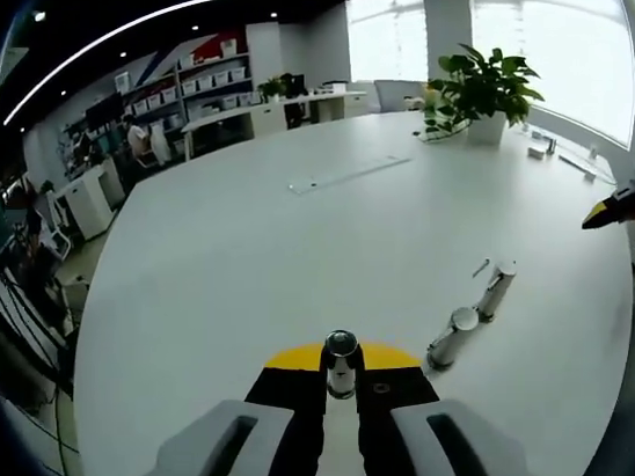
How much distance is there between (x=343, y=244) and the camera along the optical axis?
315mm

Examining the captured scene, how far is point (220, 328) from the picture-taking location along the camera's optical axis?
0.750 feet

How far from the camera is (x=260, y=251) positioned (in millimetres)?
324

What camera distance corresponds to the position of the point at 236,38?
3632mm

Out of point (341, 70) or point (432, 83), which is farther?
point (341, 70)

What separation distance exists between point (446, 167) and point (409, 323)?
431 millimetres

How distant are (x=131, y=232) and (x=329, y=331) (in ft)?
1.594

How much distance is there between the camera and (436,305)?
0.220m

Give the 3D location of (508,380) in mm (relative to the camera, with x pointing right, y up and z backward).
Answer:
(160, -124, -136)

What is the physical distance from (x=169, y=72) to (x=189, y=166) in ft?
16.100

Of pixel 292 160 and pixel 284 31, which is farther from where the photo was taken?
pixel 284 31

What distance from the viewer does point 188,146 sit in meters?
2.525

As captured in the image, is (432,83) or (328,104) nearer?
(432,83)

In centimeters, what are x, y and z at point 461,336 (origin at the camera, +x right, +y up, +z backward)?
(9.5, -6.6, -13.4)

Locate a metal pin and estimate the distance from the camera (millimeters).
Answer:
(343, 354), 94 millimeters

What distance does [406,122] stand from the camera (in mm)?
937

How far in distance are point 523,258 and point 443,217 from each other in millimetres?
140

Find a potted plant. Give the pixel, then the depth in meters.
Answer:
(479, 88), 0.562 meters

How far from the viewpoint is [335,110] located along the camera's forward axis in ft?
10.201
